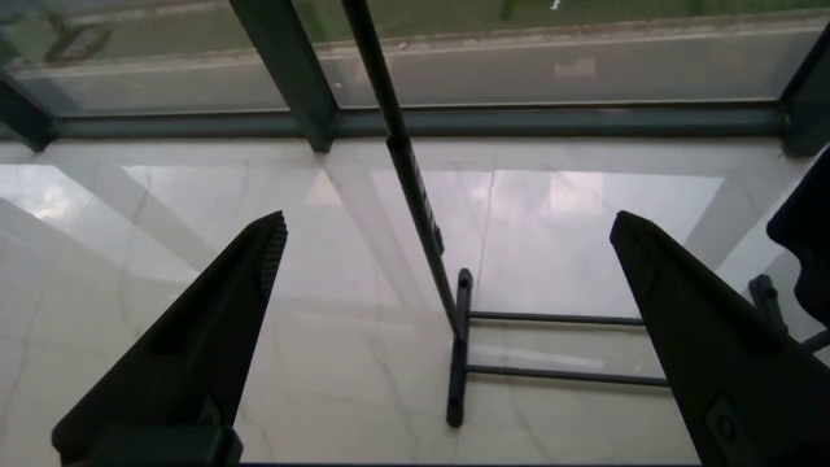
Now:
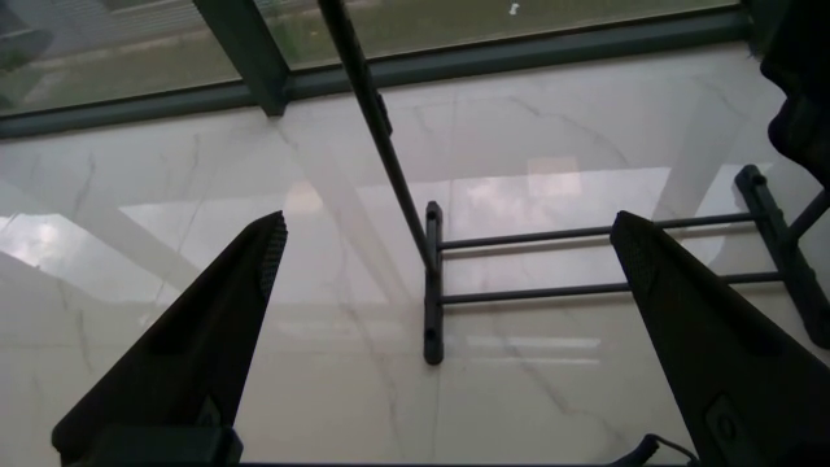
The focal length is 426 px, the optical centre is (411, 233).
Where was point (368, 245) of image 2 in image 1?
[403, 301]
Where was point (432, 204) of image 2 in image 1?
[464, 271]
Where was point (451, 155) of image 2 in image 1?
[486, 218]
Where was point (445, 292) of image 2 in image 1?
[470, 360]
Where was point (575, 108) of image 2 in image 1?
[607, 185]
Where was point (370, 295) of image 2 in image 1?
[401, 351]
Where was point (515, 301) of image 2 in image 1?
[531, 377]
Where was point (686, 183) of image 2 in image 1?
hidden
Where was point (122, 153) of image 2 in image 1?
[175, 169]
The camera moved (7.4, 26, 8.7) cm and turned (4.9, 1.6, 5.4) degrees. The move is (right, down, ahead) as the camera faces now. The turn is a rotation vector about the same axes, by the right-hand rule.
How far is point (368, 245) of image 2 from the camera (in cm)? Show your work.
Match in image 1: (403, 301)
Lens distortion: small
With the camera's turn undone = (403, 301) rotated by (-4.9, -1.6, -5.4) degrees = (399, 340)
Parallax in y = 340 - 245 = 95 px
Pixels from centre = 340 - 233 = 107 px
Depth = (focal length × move down - pixels from centre × move ahead) / parallax = (426 × 26 - 107 × 8.7) / 95 = (11076 - 930.9) / 95 = 10145.1 / 95 = 106.8 cm
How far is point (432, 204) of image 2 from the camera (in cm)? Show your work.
Match in image 1: (464, 271)
Lens distortion: small
With the camera's turn undone = (464, 271) rotated by (-4.9, -1.6, -5.4) degrees = (458, 303)
Parallax in y = 303 - 204 = 99 px
Pixels from centre = 303 - 233 = 70 px
Depth = (focal length × move down - pixels from centre × move ahead) / parallax = (426 × 26 - 70 × 8.7) / 99 = (11076 - 609) / 99 = 10467 / 99 = 105.7 cm
